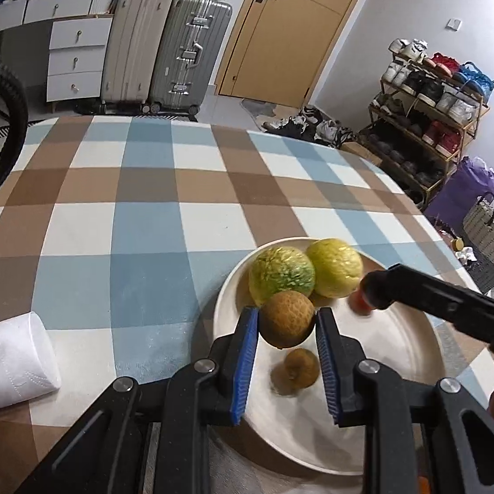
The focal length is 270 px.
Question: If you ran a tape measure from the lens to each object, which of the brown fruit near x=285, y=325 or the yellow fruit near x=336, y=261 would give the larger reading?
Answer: the yellow fruit

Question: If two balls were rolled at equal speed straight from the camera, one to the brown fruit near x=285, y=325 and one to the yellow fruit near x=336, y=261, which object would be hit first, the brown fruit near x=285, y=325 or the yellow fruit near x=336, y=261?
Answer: the brown fruit

